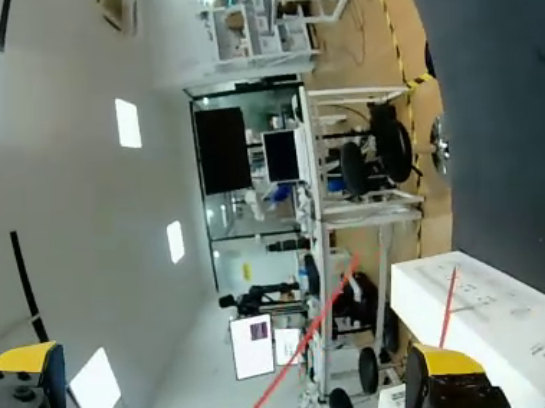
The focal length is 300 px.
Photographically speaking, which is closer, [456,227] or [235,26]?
[456,227]

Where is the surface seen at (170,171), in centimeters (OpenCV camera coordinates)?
(-165.2, -54.0, 473.7)

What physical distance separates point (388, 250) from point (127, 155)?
9.938 ft

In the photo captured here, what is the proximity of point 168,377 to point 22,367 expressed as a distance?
4225 mm

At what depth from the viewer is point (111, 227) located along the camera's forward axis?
278.2 centimetres

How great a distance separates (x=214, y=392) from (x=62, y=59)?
12.888 ft

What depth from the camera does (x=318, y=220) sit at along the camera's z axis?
1.837 m

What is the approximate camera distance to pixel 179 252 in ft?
15.714

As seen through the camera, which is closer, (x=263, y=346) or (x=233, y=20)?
(x=263, y=346)

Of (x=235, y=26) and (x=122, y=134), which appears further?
(x=235, y=26)

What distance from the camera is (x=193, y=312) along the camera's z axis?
5.022 m

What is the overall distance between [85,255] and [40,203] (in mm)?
693

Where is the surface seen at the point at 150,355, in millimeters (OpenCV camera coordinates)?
(-1458, 1859, 3160)

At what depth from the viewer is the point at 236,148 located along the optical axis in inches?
85.80

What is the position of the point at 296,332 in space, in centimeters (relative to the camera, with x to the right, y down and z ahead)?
(22.8, 108.8, 242.1)

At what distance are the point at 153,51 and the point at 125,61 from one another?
106.7 cm

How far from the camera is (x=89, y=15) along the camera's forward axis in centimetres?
236.7

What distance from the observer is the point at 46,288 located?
1662 mm

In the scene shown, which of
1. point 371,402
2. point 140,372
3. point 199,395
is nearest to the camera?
point 371,402

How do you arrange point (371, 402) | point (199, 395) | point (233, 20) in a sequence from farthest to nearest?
point (233, 20)
point (199, 395)
point (371, 402)

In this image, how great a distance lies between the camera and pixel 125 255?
3023mm

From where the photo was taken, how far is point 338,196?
3.316 m

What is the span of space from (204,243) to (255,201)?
309.9 cm
